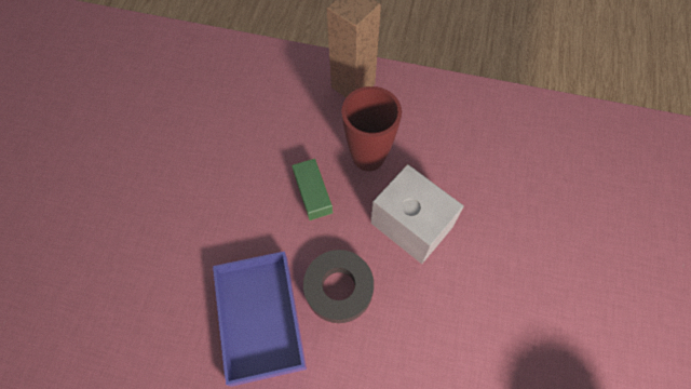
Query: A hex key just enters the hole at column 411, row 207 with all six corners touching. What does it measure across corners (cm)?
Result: 1.8
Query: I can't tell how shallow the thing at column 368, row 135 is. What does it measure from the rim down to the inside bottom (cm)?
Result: 8.2
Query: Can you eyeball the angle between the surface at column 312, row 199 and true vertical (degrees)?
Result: 90
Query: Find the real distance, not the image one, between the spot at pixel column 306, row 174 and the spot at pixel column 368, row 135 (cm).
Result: 9.3
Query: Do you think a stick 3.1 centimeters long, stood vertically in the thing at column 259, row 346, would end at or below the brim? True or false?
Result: False
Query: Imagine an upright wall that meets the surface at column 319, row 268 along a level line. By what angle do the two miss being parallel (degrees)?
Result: 89
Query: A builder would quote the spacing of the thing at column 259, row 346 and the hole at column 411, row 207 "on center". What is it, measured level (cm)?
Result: 16.9
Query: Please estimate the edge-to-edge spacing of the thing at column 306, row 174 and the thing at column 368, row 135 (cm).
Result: 3.7
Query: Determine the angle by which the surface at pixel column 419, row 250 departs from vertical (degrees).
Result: 0
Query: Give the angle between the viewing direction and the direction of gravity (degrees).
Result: 24
